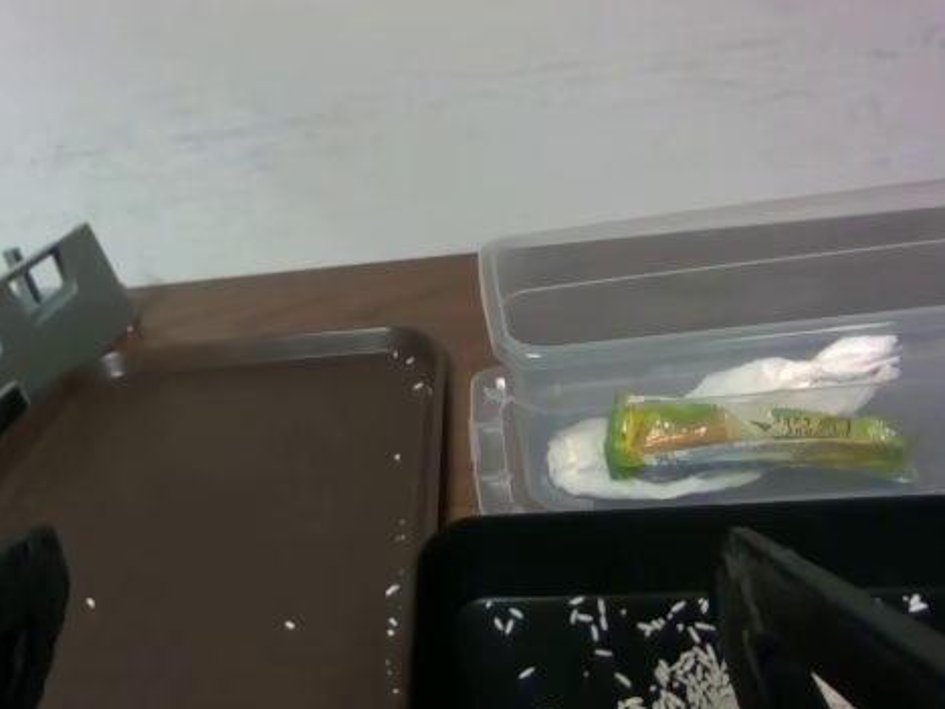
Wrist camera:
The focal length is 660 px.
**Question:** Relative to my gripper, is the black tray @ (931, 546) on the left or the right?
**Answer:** Going by the photo, right.

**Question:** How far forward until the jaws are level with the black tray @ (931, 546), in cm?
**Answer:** Around 12.6 centimeters forward.

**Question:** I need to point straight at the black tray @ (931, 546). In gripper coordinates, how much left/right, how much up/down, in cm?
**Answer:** Shift 21.3 centimeters right and 10.4 centimeters down.

